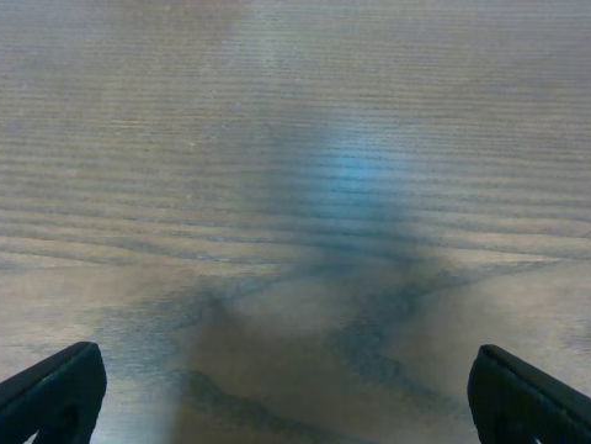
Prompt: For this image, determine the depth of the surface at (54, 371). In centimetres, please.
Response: 7.6 centimetres.

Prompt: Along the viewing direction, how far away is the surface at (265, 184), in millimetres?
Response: 197 millimetres.

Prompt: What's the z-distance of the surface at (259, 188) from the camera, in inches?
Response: 7.7 inches.

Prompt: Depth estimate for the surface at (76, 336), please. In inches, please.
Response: 6.4 inches.

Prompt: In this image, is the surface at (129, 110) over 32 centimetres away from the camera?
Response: No.

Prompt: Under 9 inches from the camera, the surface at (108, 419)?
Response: Yes.

